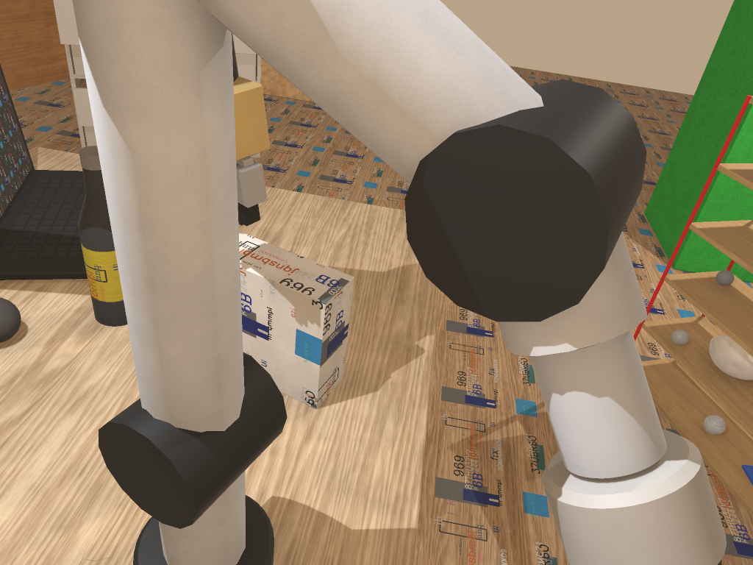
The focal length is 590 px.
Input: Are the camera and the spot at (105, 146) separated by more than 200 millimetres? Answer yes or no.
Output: yes
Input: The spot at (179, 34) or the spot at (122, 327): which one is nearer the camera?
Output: the spot at (179, 34)
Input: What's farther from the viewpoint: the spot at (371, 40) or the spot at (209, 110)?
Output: the spot at (209, 110)
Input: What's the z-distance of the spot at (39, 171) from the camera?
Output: around 1072 millimetres
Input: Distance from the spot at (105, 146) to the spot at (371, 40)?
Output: around 141 millimetres
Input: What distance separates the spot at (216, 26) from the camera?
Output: around 264 millimetres
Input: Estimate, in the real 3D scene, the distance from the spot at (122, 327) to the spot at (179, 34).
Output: around 600 millimetres
